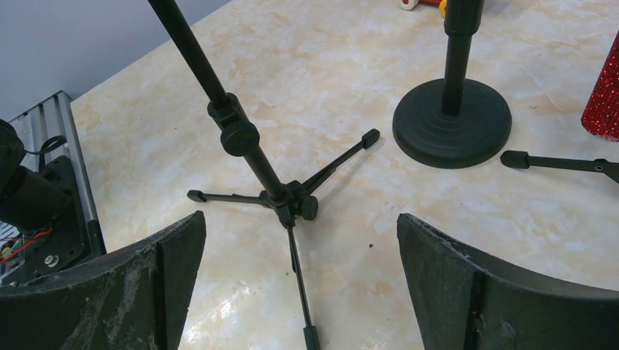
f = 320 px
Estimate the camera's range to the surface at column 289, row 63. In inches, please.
17.7 inches
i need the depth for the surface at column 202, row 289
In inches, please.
11.6 inches
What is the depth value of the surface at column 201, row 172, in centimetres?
37.9 centimetres
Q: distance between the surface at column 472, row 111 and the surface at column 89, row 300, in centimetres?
32.3 centimetres
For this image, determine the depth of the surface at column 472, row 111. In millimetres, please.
301 millimetres
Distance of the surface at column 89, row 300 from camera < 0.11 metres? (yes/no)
Yes
